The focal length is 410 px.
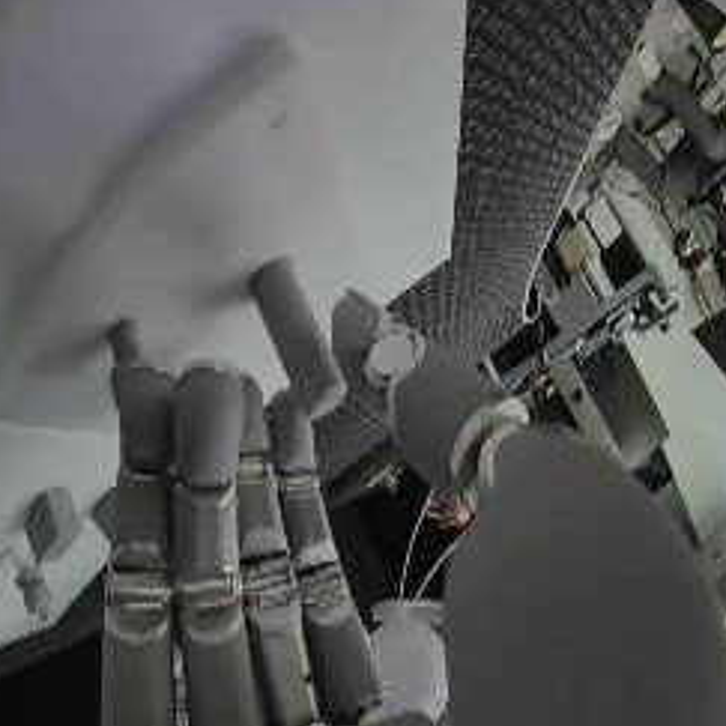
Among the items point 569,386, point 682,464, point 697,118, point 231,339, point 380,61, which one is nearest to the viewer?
point 380,61

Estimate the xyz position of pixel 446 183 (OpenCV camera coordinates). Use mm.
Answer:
(35, -64, 170)

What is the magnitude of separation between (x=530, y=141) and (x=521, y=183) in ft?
0.11

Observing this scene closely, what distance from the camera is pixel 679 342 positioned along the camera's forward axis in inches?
94.15

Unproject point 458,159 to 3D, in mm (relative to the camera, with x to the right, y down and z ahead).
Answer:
(40, -73, 169)

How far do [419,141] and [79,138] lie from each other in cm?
10.6

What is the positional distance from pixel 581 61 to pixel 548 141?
0.157 feet

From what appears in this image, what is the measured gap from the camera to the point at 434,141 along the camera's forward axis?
0.14 m

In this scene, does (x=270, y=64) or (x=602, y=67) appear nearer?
(x=270, y=64)

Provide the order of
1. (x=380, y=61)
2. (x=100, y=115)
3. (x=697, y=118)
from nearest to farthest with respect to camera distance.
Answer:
(x=100, y=115), (x=380, y=61), (x=697, y=118)

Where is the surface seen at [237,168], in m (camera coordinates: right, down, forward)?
(-0.032, -0.041, 0.099)

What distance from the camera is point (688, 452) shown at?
2361 millimetres

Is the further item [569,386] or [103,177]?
[569,386]

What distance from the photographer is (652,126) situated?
181.0 centimetres

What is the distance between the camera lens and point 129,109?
7.1cm

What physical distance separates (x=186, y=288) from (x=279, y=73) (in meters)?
0.06

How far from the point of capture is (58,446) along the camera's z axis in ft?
0.41

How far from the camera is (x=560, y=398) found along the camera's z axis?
1173mm

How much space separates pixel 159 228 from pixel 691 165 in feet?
8.22

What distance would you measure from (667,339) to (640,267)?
1.80m

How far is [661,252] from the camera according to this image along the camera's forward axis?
2.41 m

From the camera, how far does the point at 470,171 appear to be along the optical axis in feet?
0.59

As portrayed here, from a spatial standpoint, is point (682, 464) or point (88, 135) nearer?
point (88, 135)
